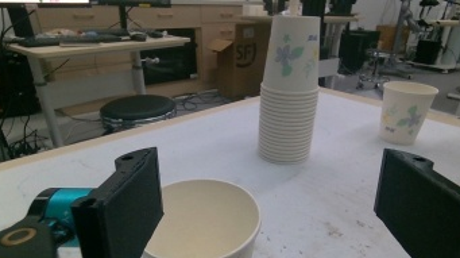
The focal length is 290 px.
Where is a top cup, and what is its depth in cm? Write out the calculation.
Position in the image: (292, 66)
Edges: (267, 52), (317, 54)
Apparent span = √((317 − 267)² + (54 − 52)²) = 50 px
Actual span ≈ 5.6 cm
Depth = focal length × actual span ÷ apparent span = 290 × 5.6 ÷ 50 = 32.5 cm
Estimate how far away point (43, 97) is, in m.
1.528
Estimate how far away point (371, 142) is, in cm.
44.7
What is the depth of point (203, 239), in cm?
19.4
